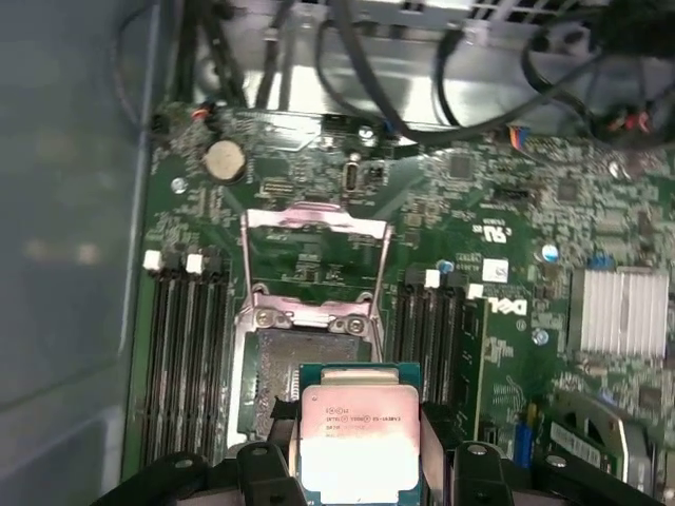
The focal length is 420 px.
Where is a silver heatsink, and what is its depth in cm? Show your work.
Position in the image: (619, 310)
Edges: (622, 353), (627, 273)
Size in pixels = sqrt((627 - 622)^2 + (353 - 273)^2) = 80 px
True size ≈ 4.1 cm
Distance from the camera = focal length * true size / size in pixels = 420 * 4.1 / 80 = 21.5 cm
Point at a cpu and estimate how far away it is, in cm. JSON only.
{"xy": [357, 441], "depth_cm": 15.0}
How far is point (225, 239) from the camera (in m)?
0.22
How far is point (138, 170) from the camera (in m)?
0.21
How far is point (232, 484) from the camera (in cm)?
10.2
